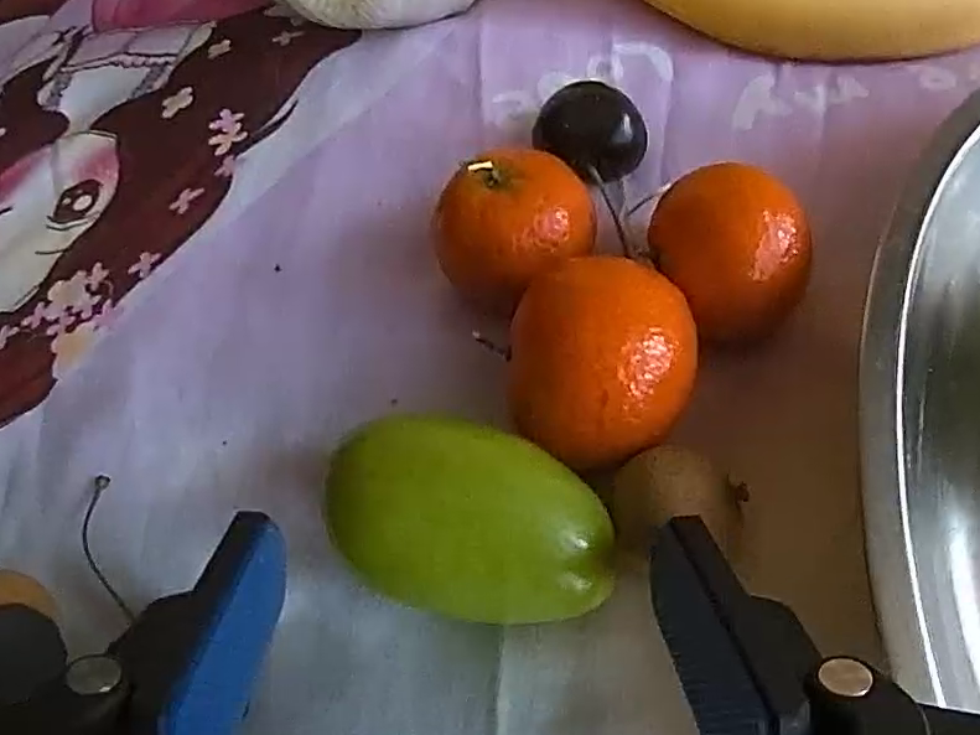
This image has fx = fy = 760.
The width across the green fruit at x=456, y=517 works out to 3.3 cm.
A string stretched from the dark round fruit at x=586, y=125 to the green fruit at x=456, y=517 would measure 10.3 cm.
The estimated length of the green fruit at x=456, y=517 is 5.2 cm.
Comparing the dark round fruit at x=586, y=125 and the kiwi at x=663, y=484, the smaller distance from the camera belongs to the kiwi.
